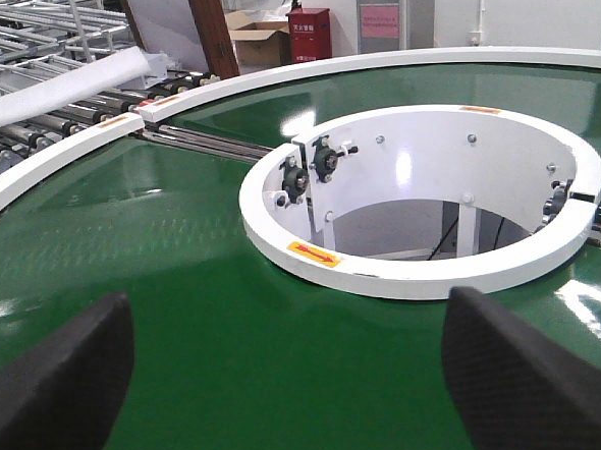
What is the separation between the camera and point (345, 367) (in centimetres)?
57.2

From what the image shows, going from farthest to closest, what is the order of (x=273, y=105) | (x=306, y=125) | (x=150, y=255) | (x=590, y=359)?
(x=273, y=105) > (x=306, y=125) > (x=150, y=255) > (x=590, y=359)

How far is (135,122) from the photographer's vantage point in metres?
1.32

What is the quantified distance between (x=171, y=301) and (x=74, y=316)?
13.3 cm

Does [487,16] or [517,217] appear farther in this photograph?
[487,16]

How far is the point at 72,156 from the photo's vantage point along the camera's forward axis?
1.18 metres

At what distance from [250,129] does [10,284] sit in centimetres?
67.2

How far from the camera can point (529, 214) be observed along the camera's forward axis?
1.02 metres

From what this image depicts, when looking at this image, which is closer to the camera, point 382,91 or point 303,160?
point 303,160

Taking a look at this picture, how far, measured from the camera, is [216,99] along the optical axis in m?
1.50

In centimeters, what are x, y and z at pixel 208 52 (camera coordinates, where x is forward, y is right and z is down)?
(191.3, -35.7, -66.9)

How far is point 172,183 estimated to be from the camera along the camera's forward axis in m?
1.03

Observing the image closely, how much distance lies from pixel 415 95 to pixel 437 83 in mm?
102

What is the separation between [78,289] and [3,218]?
349mm

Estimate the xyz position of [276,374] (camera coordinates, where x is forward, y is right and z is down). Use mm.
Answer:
(573, -27, 167)

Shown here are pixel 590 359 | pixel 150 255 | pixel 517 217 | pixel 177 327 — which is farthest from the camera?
pixel 517 217

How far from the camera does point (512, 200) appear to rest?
1.07 meters

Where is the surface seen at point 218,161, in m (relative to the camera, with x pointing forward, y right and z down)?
(1.106, -0.182, -0.141)

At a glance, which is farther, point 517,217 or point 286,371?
point 517,217

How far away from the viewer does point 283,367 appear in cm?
58.1

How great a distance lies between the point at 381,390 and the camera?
54.1 cm

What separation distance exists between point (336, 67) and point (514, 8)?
2503 millimetres

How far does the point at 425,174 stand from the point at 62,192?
2.628 feet
